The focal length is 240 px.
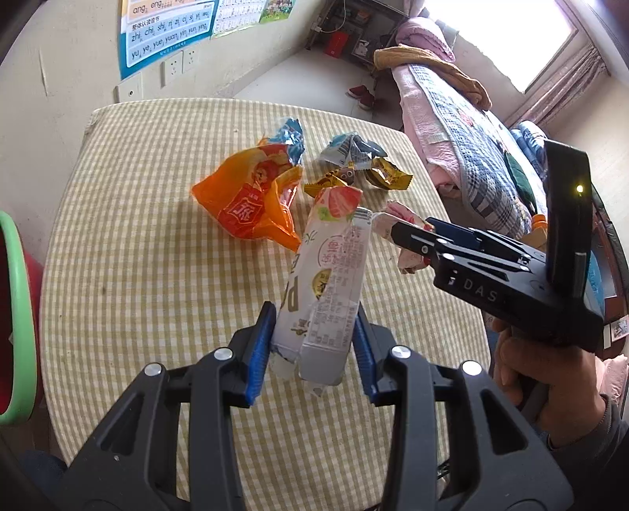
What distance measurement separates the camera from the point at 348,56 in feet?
5.808

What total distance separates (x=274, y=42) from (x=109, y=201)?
4.715 ft

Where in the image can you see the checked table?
(138, 275)

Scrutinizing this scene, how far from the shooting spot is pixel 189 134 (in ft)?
0.811

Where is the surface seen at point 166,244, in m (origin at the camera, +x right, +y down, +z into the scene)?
(-0.131, -0.002, 0.187)

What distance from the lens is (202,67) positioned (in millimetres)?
616

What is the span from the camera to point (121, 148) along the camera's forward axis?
0.671 ft

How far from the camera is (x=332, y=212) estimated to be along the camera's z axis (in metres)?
0.120

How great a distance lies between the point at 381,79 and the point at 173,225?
2.028 meters

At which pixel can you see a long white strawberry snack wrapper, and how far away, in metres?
[326,283], 0.105 metres

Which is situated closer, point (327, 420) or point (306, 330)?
point (306, 330)

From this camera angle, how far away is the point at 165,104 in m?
0.255

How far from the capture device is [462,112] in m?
0.656

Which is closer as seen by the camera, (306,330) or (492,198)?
(306,330)

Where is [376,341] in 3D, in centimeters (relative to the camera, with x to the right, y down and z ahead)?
(2.4, 3.7, 8.6)

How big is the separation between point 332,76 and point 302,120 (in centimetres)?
156.2

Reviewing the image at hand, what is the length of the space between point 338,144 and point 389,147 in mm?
143

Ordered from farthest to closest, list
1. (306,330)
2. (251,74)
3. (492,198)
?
(251,74)
(492,198)
(306,330)

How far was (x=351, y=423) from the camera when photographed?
174mm
